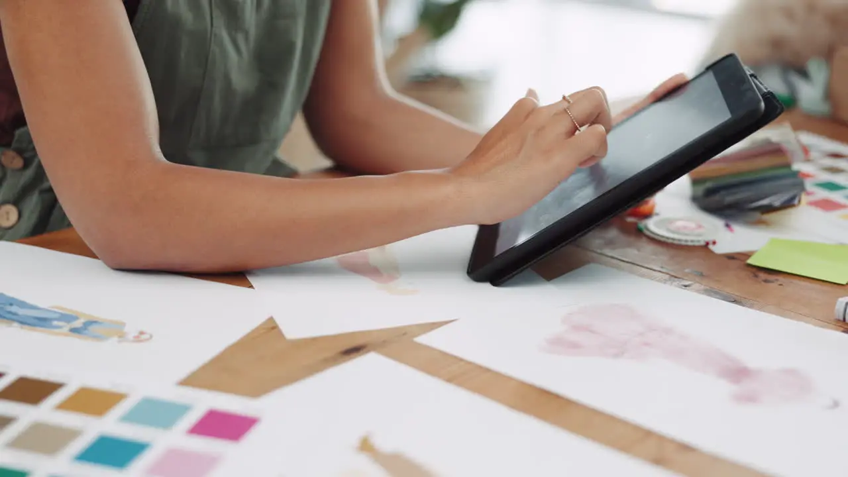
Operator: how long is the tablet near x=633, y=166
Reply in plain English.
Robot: About 9.1 inches, I think.
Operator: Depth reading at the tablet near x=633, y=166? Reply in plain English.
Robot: Roughly 32.3 inches from the viewpoint.
